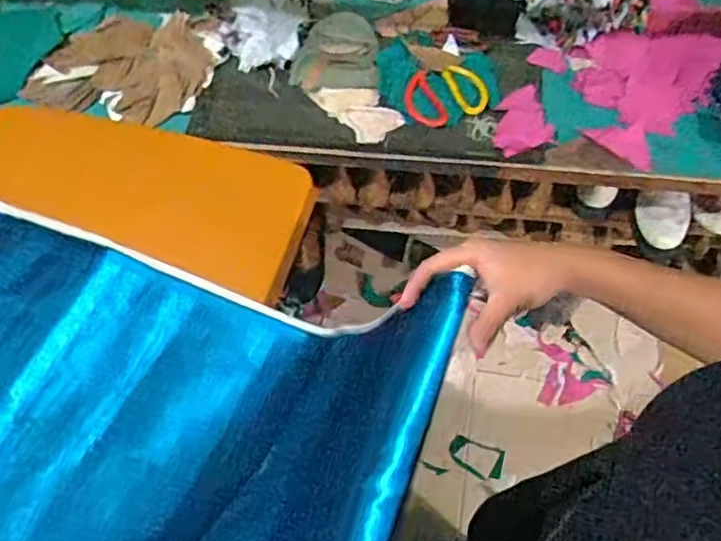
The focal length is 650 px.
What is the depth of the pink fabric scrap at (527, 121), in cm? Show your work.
Edges: (506, 97), (530, 151)
Actual size: about 8.8 cm
Size in pixels = sqrt((530 - 506)^2 + (151 - 97)^2) = 59 px
Distance = focal length * actual size / size in pixels = 650 * 8.8 / 59 = 96.9 cm
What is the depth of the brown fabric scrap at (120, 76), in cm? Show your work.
Edges: (20, 96), (216, 20)
Actual size: about 34.1 cm
Size in pixels = sqrt((216 - 20)^2 + (96 - 20)^2) = 210 px
Distance = focal length * actual size / size in pixels = 650 * 34.1 / 210 = 105.5 cm
